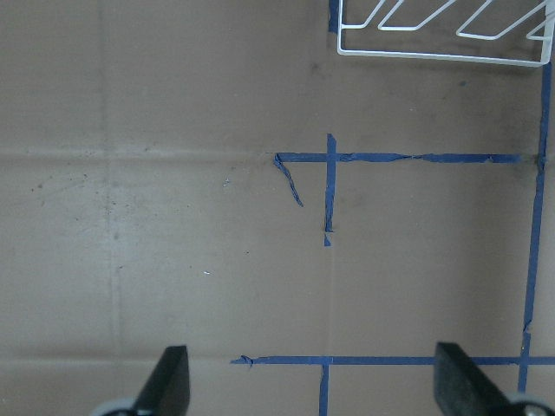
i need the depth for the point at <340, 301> 47.2 centimetres.
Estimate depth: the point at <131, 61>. 43.9 centimetres.
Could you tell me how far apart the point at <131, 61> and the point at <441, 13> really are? 34.3 centimetres.
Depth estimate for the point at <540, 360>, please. 48.3 centimetres.
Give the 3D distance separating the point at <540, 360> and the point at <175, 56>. 55.7 centimetres.
